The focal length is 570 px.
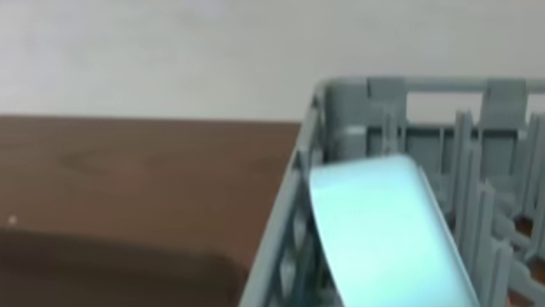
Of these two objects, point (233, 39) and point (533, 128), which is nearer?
point (533, 128)

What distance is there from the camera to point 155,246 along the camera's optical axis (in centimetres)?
43.1

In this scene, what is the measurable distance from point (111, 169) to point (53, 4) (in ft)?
0.67

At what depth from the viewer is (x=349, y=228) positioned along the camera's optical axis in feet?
0.75

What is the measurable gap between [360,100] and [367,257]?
0.840ft

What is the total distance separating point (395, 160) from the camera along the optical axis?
267 millimetres

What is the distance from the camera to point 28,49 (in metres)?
0.67

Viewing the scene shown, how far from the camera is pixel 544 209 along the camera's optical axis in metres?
0.36

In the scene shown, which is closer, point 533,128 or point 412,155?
point 533,128

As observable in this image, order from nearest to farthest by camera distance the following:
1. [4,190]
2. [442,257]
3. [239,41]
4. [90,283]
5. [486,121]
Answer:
[442,257] → [90,283] → [486,121] → [4,190] → [239,41]

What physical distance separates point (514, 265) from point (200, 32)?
1.332ft

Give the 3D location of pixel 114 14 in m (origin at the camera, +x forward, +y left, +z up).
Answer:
(0.630, 0.164, 0.146)

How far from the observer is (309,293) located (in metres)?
0.32

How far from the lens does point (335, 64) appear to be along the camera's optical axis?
0.60 meters

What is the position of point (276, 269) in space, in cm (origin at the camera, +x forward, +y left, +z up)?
(25.1, -0.2, -5.1)

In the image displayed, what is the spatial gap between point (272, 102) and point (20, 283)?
1.056 ft

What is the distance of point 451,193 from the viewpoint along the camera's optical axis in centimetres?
42.9

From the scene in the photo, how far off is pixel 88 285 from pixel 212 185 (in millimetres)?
155

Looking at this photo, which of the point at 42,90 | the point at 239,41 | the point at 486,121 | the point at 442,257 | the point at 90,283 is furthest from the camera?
the point at 42,90

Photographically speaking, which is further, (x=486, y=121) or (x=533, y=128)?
(x=486, y=121)

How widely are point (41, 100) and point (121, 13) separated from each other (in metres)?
0.15

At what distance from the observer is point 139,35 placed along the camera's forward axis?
634 mm

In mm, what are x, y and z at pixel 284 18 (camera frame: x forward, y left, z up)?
(593, -14, 138)
